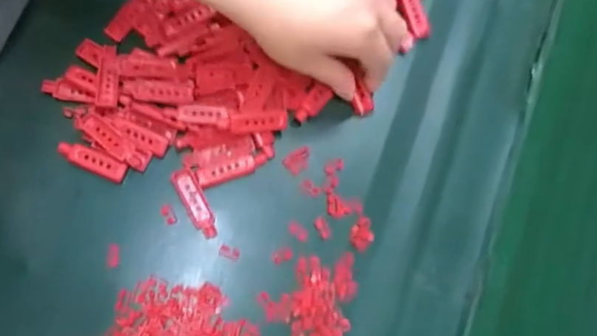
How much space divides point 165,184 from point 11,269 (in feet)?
0.42

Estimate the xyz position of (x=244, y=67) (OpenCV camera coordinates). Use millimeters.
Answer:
(-44, -77, 411)

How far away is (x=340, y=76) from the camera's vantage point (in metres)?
0.40

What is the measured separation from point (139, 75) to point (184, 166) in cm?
8.0

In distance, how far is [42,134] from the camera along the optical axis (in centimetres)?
38.5

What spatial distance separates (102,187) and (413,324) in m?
0.25

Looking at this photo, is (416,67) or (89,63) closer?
(89,63)

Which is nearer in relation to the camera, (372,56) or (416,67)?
(372,56)

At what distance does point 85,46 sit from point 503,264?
2.762ft

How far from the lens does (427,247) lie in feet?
1.38

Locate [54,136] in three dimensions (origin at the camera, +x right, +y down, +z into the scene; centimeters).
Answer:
(-19.0, -2.5, 38.4)

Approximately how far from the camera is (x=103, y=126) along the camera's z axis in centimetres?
38.4

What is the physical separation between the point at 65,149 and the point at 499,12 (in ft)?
1.22

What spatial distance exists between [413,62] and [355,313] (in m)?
0.22

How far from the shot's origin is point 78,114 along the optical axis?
38.5cm

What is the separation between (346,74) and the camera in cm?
40.5

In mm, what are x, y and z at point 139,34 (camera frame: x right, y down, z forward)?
(-128, -107, 410)

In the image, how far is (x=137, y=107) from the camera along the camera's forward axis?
0.39m

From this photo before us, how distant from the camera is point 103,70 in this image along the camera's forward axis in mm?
391

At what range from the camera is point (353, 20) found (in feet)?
1.15
